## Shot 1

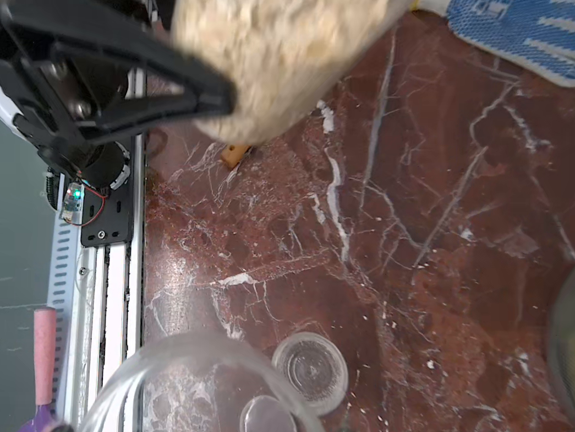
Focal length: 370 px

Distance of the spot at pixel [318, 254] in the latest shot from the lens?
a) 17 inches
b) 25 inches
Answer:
a
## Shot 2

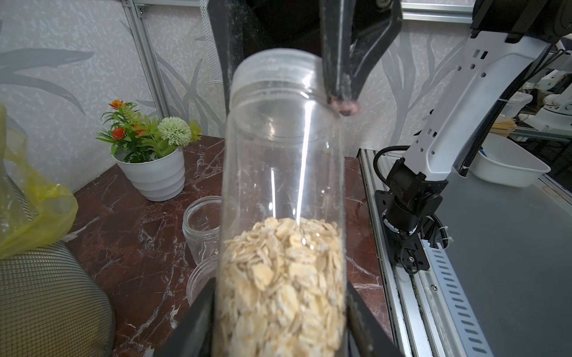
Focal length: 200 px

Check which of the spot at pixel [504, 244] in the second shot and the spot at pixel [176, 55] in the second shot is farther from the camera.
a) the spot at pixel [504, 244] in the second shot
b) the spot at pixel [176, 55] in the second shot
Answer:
b
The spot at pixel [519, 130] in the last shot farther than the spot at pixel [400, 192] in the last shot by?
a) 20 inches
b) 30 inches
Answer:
a
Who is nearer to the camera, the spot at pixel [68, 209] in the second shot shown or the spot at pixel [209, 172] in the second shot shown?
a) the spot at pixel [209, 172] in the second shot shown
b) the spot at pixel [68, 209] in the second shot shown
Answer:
b
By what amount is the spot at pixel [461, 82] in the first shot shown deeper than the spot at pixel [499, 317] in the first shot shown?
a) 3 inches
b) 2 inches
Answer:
a
